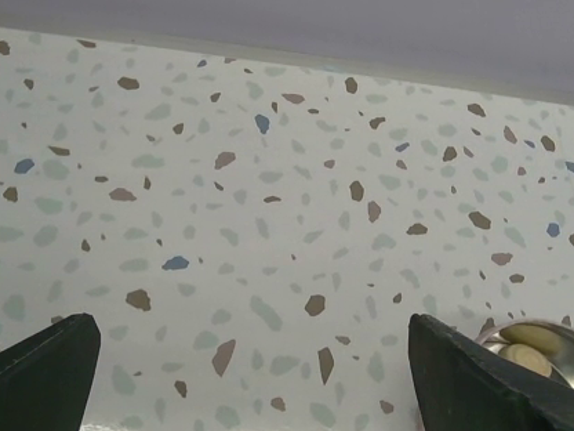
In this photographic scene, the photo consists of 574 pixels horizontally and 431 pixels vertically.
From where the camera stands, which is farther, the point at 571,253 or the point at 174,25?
the point at 174,25

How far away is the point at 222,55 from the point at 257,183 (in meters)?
0.143

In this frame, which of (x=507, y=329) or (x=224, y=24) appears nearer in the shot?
(x=507, y=329)

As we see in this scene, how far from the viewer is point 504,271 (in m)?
0.453

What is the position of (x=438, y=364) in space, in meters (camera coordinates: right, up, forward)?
(0.034, -0.033, 0.120)

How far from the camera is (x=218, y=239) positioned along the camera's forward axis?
0.420m

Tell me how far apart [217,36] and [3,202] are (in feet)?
0.825

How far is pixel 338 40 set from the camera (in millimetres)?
534

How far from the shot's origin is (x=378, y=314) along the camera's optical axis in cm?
41.4

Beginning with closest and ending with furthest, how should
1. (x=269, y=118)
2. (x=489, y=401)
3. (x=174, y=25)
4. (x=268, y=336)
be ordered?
(x=489, y=401), (x=268, y=336), (x=269, y=118), (x=174, y=25)

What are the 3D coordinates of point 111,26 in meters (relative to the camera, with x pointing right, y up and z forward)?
(-0.165, 0.176, 0.507)

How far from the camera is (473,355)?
4.20 inches

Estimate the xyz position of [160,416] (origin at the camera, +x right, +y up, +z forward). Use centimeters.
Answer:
(-8.4, -13.3, 35.1)

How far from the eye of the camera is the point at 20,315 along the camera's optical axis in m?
0.366

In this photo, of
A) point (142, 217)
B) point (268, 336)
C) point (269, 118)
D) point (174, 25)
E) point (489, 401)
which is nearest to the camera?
point (489, 401)

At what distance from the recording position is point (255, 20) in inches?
20.26

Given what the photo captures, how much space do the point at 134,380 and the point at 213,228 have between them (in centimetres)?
12.9

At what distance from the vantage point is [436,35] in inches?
20.72

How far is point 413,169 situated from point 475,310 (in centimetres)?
13.6

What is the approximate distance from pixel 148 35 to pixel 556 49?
399 millimetres

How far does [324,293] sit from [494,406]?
326 millimetres

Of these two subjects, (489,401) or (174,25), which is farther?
(174,25)

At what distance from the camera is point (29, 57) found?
1.552 ft
